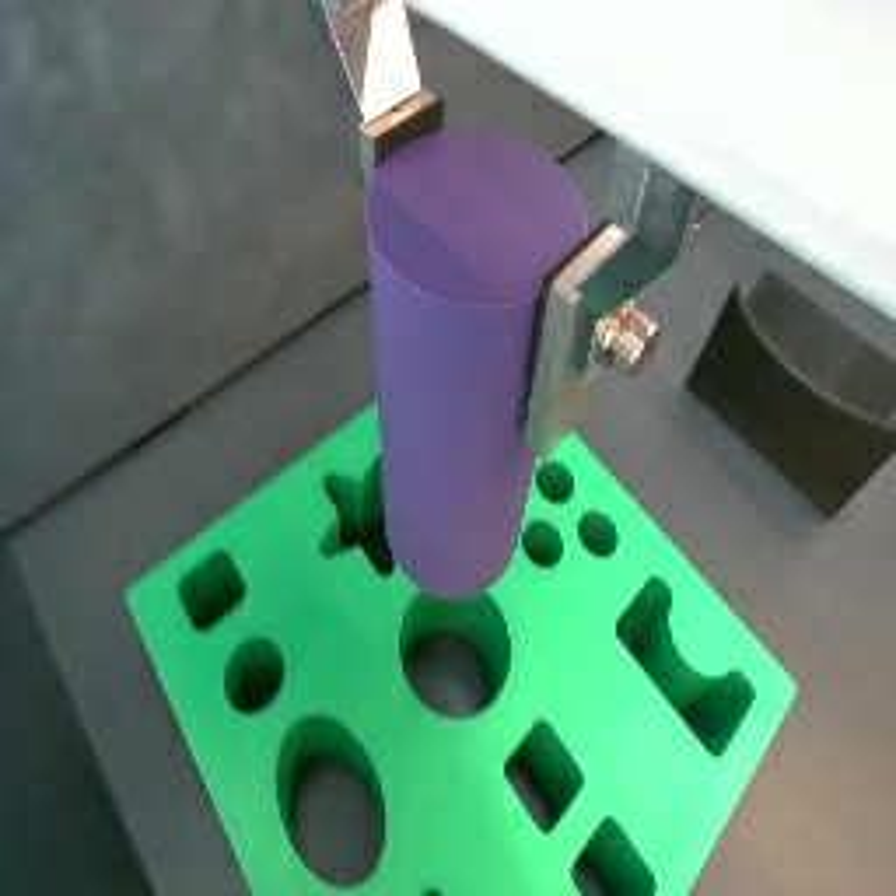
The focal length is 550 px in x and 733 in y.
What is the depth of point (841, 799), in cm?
28.8
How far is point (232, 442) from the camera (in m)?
0.36
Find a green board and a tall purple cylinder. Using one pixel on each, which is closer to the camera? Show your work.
Green board: pixel (631, 715), depth ~ 24.9 cm
Tall purple cylinder: pixel (463, 229), depth ~ 12.5 cm
Depths: 12.5 < 24.9
Closer to the camera: tall purple cylinder
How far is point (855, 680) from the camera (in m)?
0.32
